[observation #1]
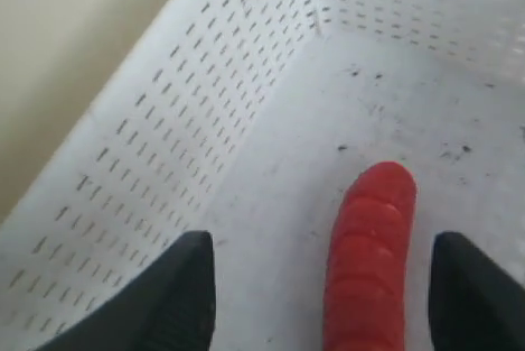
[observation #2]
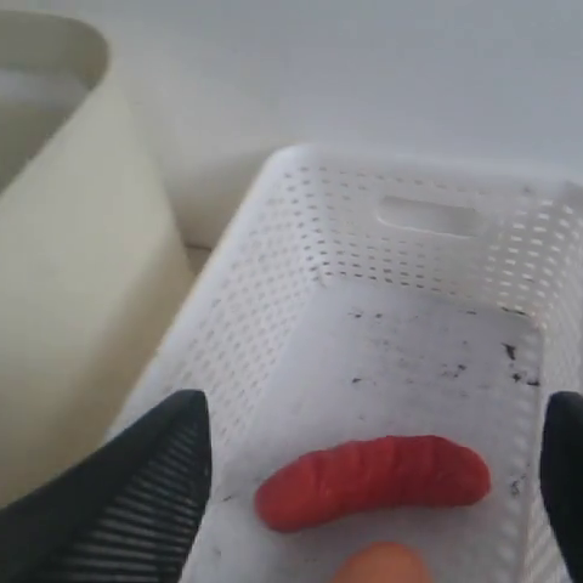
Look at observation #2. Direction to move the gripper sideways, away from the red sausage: left.
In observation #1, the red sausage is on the right.
